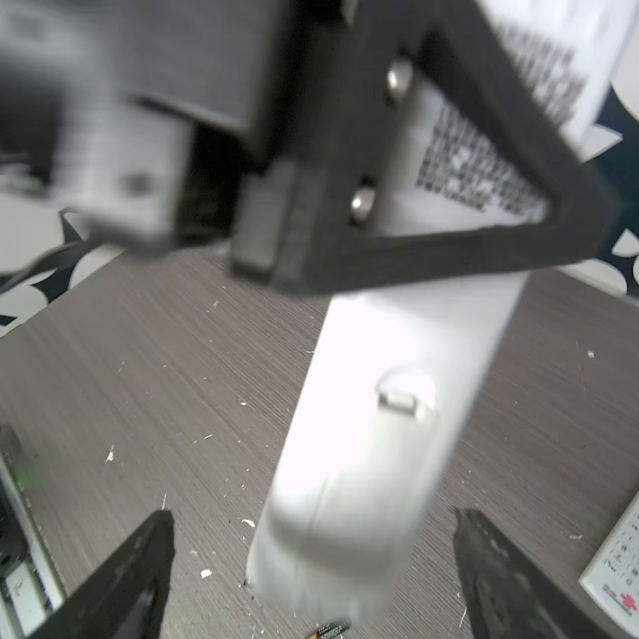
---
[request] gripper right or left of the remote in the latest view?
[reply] Left
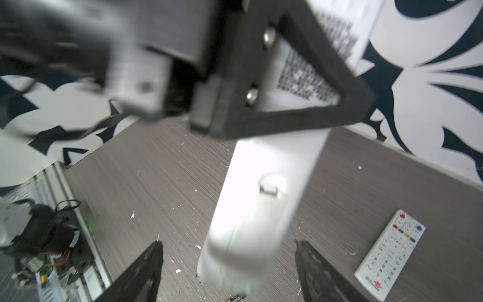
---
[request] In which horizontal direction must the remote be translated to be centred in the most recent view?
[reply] Left
